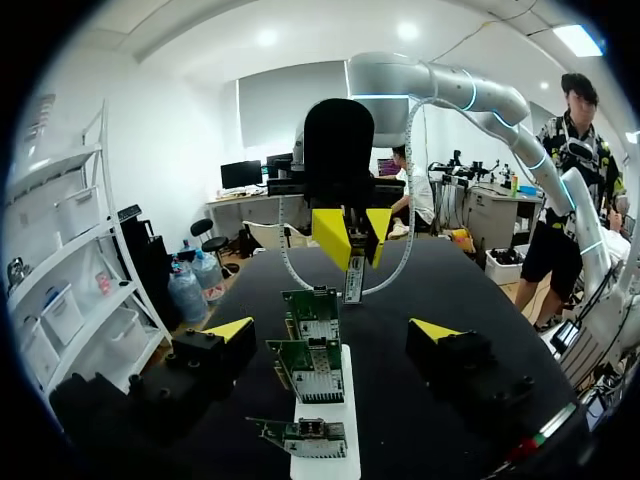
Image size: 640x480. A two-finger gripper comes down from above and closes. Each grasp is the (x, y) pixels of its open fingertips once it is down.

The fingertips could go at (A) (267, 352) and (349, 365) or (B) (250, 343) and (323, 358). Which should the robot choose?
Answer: A

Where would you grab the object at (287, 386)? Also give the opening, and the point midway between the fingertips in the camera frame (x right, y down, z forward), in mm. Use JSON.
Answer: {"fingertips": [[262, 359], [352, 356]], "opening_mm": 85, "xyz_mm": [-22, 106, 172]}

